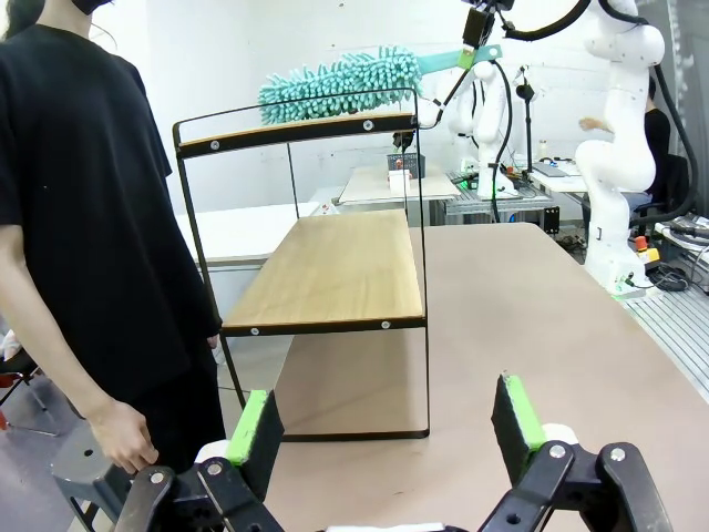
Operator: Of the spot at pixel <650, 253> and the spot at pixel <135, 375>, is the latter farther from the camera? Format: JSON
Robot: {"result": false}
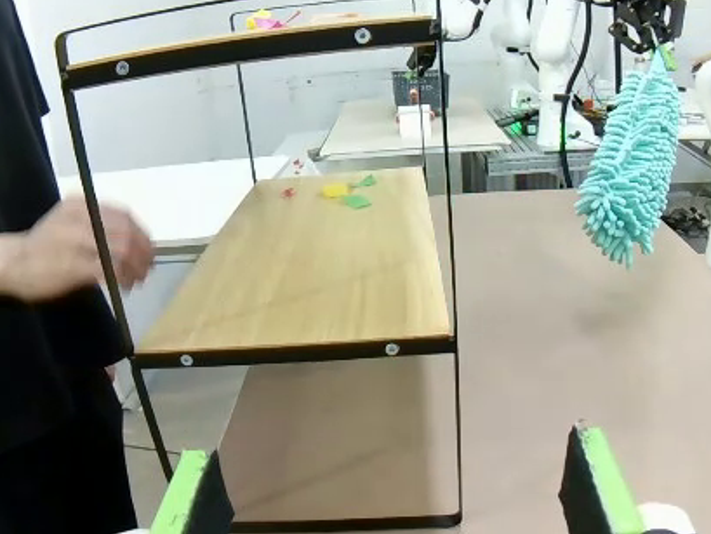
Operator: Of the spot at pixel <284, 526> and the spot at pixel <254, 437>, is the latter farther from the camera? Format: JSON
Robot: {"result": true}
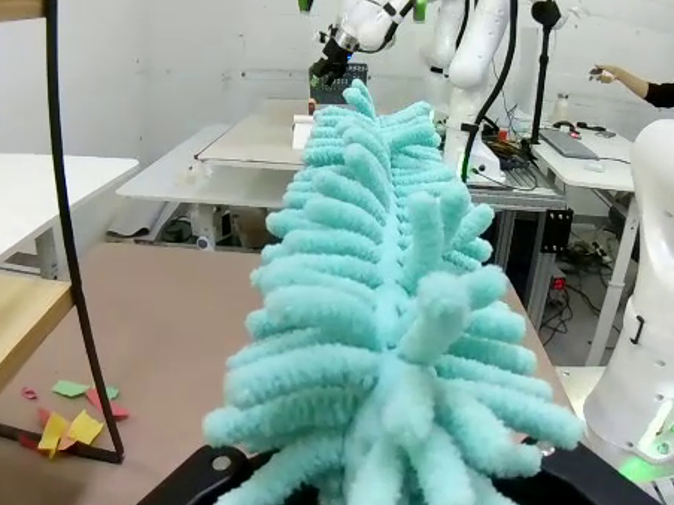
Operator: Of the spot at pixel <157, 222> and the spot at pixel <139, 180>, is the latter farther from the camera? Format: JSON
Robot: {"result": false}
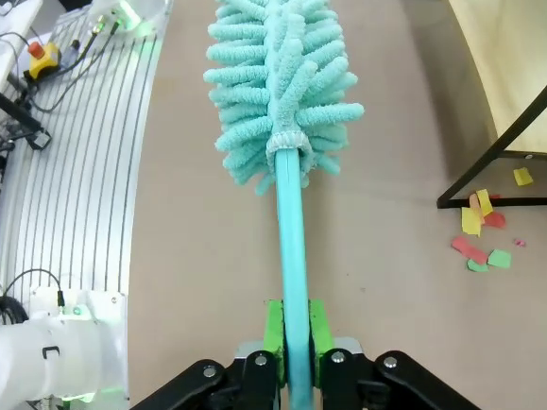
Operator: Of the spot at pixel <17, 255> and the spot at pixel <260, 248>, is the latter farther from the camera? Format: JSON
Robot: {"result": false}
